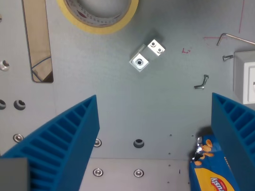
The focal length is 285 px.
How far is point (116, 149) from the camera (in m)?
0.483
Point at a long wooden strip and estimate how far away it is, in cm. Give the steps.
Pixel: (34, 21)
Endpoints: (24, 24), (47, 22)
Size in the image = sqrt((47 - 24)^2 + (24 - 22)^2) = 23 px
Physical size ≈ 3.1 cm
Depth = focal length * physical size / size in the image = 285 * 3.1 / 23 = 38.4 cm
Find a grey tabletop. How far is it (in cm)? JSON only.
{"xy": [117, 106], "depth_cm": 45.1}
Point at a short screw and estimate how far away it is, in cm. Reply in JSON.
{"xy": [228, 57], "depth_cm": 41.8}
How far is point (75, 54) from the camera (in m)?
0.415
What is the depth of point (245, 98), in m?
0.395
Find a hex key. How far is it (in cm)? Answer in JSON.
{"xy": [236, 37], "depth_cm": 40.8}
